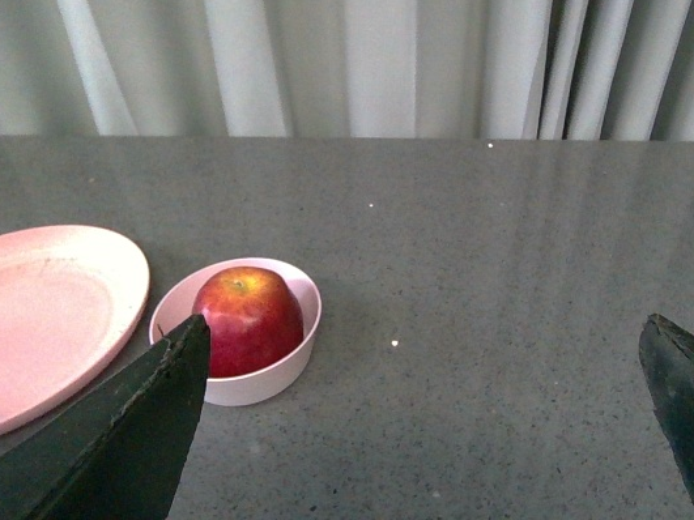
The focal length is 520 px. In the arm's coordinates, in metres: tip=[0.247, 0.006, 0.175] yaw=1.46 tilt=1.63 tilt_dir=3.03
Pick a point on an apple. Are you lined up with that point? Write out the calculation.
Apple: at (248, 307)
Where the gripper would land if it went straight down: below the image
Gap right in the image ≈ -0.100 m
Gap up in the image ≈ 0.197 m
Image right, in the arm's axes = (cos(yaw), sin(yaw)) = (cos(1.46), sin(1.46)) = (0.111, 0.994)
Image up, in the arm's axes = (-sin(yaw), cos(yaw)) = (-0.994, 0.111)
Move = gap right × image right + gap up × image up = -0.100 × (0.111, 0.994) + 0.197 × (-0.994, 0.111) = (-0.207, -0.078) m
New position = tip + move = (0.247, 0.006) + (-0.207, -0.078) = (0.040, -0.072) m
Distance to move = √((-0.207)² + (-0.078)²) = 0.221 m
Lined up (within 0.02 m)? 0.221 ≥ 0.02, so no
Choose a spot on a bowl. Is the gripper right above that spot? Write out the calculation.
Bowl: at (252, 388)
Where the gripper would land if it went straight down: below the image
Gap right in the image ≈ -0.100 m
Gap up in the image ≈ 0.177 m
Image right, in the arm's axes = (cos(yaw), sin(yaw)) = (cos(1.46), sin(1.46)) = (0.111, 0.994)
Image up, in the arm's axes = (-sin(yaw), cos(yaw)) = (-0.994, 0.111)
Move = gap right × image right + gap up × image up = -0.100 × (0.111, 0.994) + 0.177 × (-0.994, 0.111) = (-0.187, -0.080) m
New position = tip + move = (0.247, 0.006) + (-0.187, -0.080) = (0.060, -0.074) m
Distance to move = √((-0.187)² + (-0.080)²) = 0.203 m
Lined up (within 0.02 m)? 0.203 ≥ 0.02, so no
